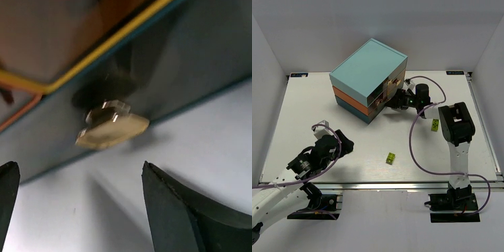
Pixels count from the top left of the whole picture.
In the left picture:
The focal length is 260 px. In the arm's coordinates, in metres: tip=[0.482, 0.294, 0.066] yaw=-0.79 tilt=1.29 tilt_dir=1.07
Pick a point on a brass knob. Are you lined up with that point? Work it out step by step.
Brass knob: at (112, 124)
Spot straight below the gripper: (129, 177)
Offset right in the picture ≈ 0.028 m, after correcting for the viewing angle (in raw pixels, the point is left of the landing spot)
Offset up in the picture ≈ 0.019 m
Picture right, in the arm's axes = (cos(yaw), sin(yaw)) = (cos(-0.79), sin(-0.79)) = (0.704, -0.710)
Picture up, in the arm's axes = (-sin(yaw), cos(yaw)) = (0.710, 0.704)
Move = offset right × picture right + offset up × picture up = 0.028 × (0.704, -0.710) + 0.019 × (0.710, 0.704) = (0.033, -0.007) m
Target = tip + move = (0.482, 0.294) + (0.033, -0.007) = (0.515, 0.287) m
Distance to move = √(0.033² + (-0.007)²) = 0.034 m
Lined up (within 0.02 m)? 0.034 ≥ 0.02, so no
